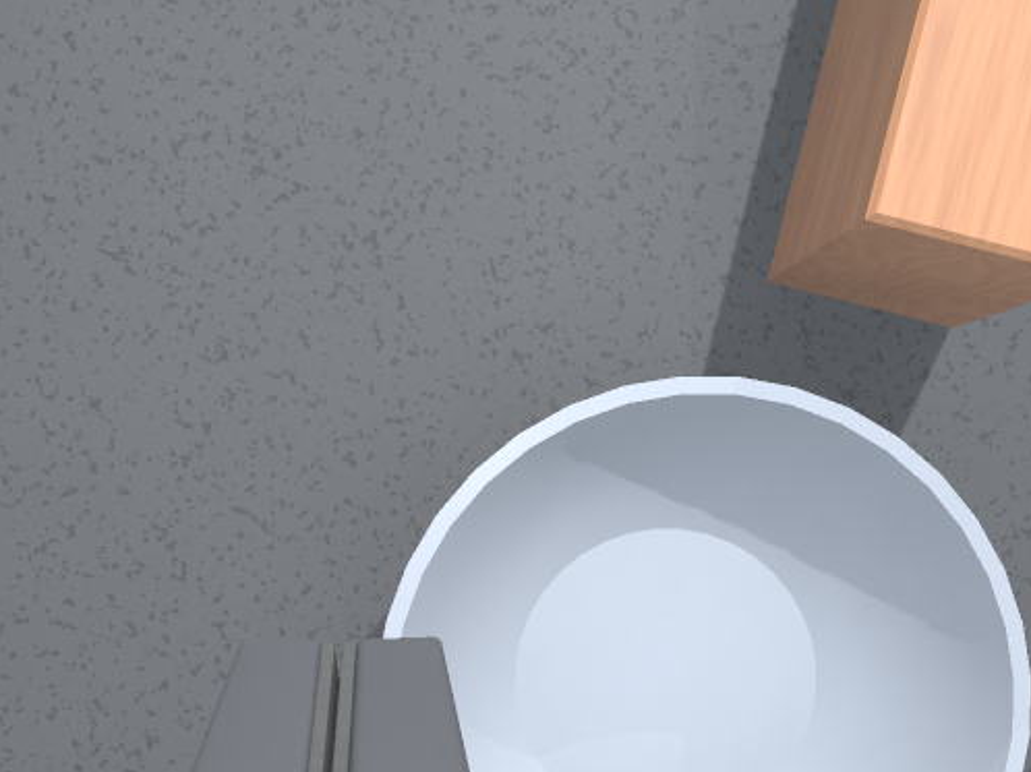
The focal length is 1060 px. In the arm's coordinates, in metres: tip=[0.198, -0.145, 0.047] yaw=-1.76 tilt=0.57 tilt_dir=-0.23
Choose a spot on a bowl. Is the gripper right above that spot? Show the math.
Bowl: pixel (733, 679)
Going straight down, the gripper lands at: (377, 593)
Offset right in the image ~ 0.070 m
Offset up in the image ~ -0.019 m
Image right, in the arm's axes = (cos(yaw), sin(yaw)) = (cos(-1.76), sin(-1.76)) = (-0.188, -0.982)
Image up, in the arm's axes = (-sin(yaw), cos(yaw)) = (0.982, -0.188)
Move = offset right * image right + offset up * image up = 0.070 * (-0.188, -0.982) + (-0.019) * (0.982, -0.188) = (-0.032, -0.065) m
New position = tip + move = (0.198, -0.145) + (-0.032, -0.065) = (0.166, -0.210) m
Length of the move = sqrt((-0.032)**2 + (-0.065)**2) = 0.072 m
Lined up (within 0.02 m)? 0.072 >= 0.02, so no
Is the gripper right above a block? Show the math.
Block: pixel (969, 143)
Going straight down, the gripper lands at: (377, 593)
Offset right in the image ~ 0.096 m
Offset up in the image ~ 0.069 m
Image right, in the arm's axes = (cos(yaw), sin(yaw)) = (cos(-1.76), sin(-1.76)) = (-0.188, -0.982)
Image up, in the arm's axes = (-sin(yaw), cos(yaw)) = (0.982, -0.188)
Move = offset right * image right + offset up * image up = 0.096 * (-0.188, -0.982) + 0.069 * (0.982, -0.188) = (0.050, -0.107) m
New position = tip + move = (0.198, -0.145) + (0.050, -0.107) = (0.248, -0.252) m
Length of the move = sqrt(0.050**2 + (-0.107)**2) = 0.118 m
Lined up (within 0.02 m)? 0.118 >= 0.02, so no
